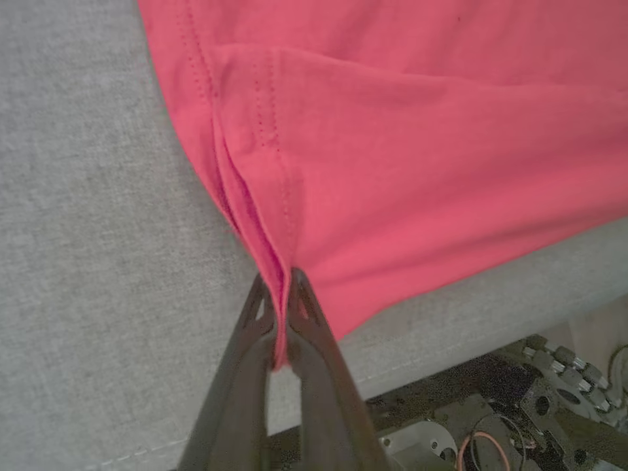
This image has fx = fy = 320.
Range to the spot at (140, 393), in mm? I'd say 110 millimeters.
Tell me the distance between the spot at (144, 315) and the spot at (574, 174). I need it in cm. Just about 20.4 centimeters.
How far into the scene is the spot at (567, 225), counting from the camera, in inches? 6.5 inches from the camera.
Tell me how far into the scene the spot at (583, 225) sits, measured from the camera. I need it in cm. Estimated at 17.0 centimeters.
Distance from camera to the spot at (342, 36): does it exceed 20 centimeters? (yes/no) no
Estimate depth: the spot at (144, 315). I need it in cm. About 10.8 centimeters.
